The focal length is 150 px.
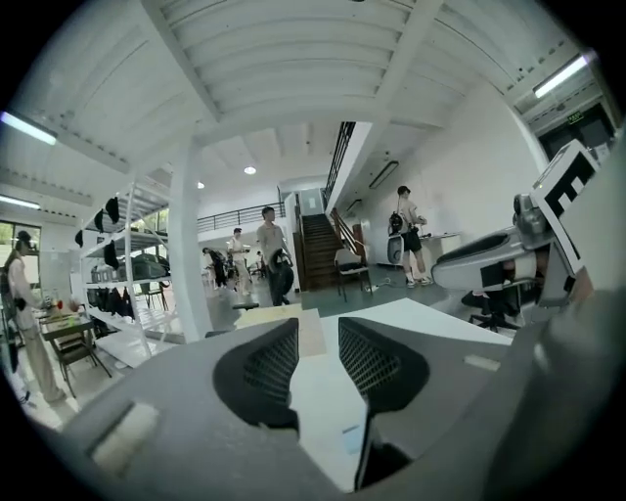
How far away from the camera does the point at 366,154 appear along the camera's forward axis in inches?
87.29

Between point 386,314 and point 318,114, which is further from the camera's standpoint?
point 318,114

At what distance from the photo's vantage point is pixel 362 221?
4.907 meters

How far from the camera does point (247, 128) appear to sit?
52.57 inches

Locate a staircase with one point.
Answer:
(319,250)

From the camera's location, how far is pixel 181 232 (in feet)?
3.606

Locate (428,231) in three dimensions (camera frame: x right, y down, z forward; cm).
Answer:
(219.0, -28.1, 240.8)

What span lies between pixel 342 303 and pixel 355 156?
249.8 cm

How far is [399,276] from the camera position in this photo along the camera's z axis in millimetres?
2876

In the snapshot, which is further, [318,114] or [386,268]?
[386,268]

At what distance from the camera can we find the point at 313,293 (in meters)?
2.834

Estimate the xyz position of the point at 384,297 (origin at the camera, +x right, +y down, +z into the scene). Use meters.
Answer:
(1.011, 0.751, 1.942)

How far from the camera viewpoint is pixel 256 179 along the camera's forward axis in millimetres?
6091

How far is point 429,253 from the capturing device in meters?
2.189

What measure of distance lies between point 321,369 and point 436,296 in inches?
78.04

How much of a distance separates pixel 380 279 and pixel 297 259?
1.825 metres

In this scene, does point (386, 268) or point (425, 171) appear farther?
point (386, 268)

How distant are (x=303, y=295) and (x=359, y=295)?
109.9 cm
